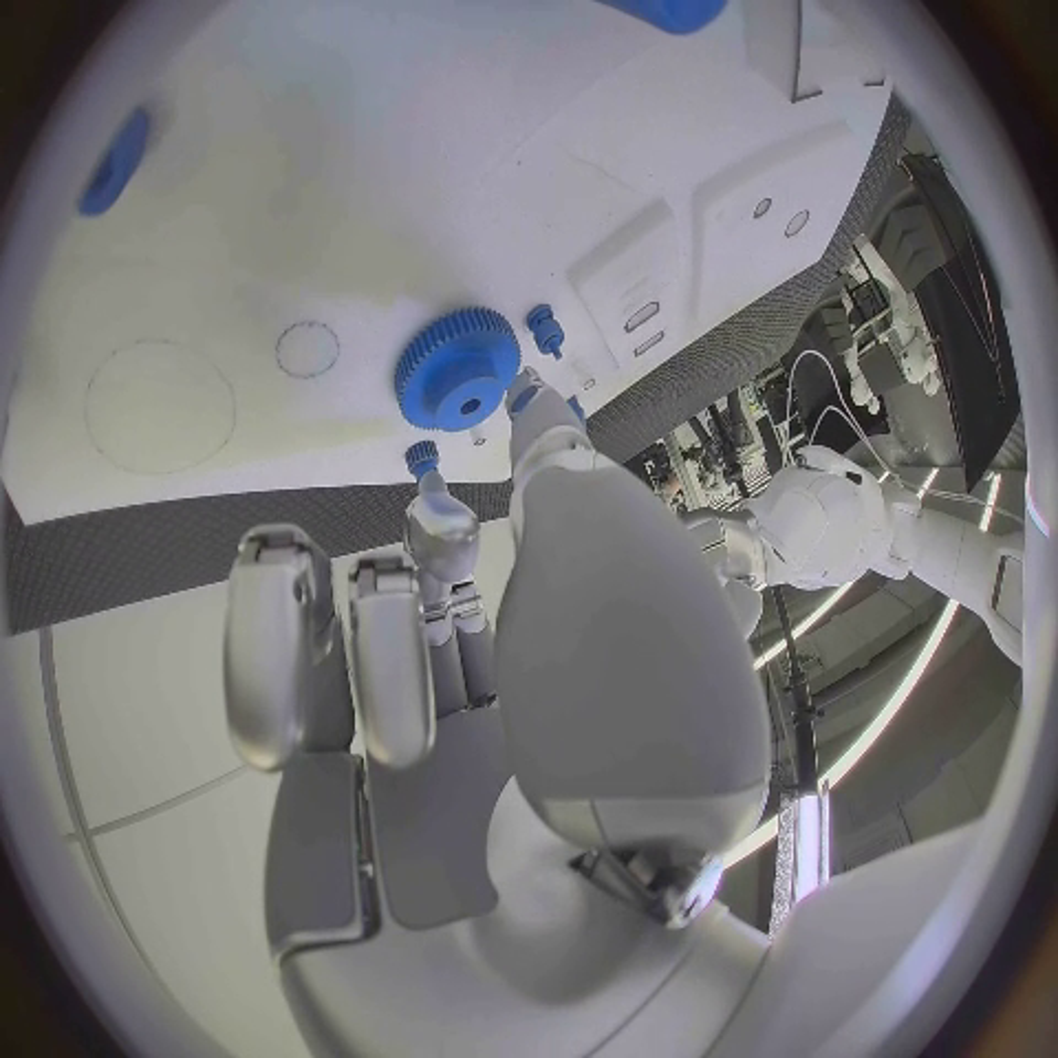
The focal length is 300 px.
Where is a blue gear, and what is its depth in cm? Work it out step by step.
Pixel: (457, 369)
Edges: (408, 419), (505, 323)
Apparent span = sqrt((505 - 408)**2 + (419 - 323)**2) = 136 px
Actual span ~ 5.7 cm
Depth = focal length * actual span / apparent span = 300 * 5.7 / 136 = 12.6 cm
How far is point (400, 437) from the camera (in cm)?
16.9
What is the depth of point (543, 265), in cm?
10.6
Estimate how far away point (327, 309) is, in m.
0.078
